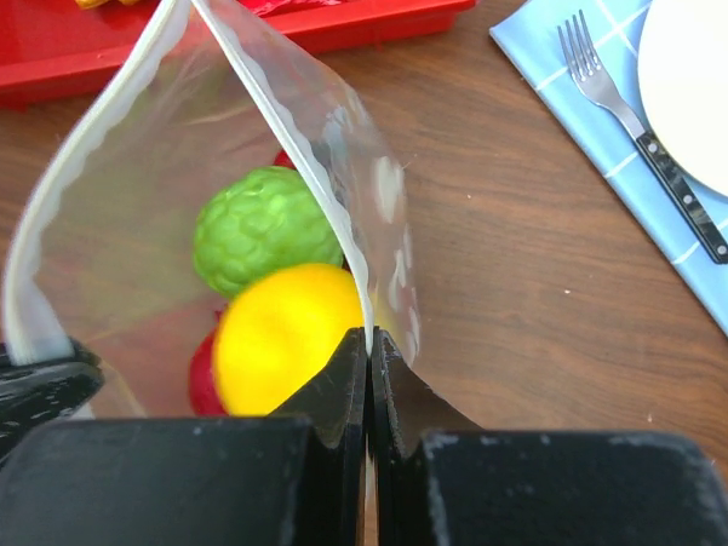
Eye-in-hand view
If you measured from the camera, would the point at (x=132, y=72) or the point at (x=288, y=274) be closer?
the point at (x=132, y=72)

If you measured from the camera, would the point at (x=30, y=189) or the point at (x=623, y=76) be closer?
the point at (x=623, y=76)

Quick check: how far is the point at (x=30, y=189) from the point at (x=288, y=274)?
roughly 34.2 centimetres

distance camera the point at (x=668, y=367)
roughly 36.2 centimetres

If you stretched a string from the point at (x=668, y=367) straight to the point at (x=132, y=72), how long would it be?
roughly 40.2 centimetres

Checking: how far is the point at (x=64, y=34) from my camera right now?
roughly 39.0 centimetres

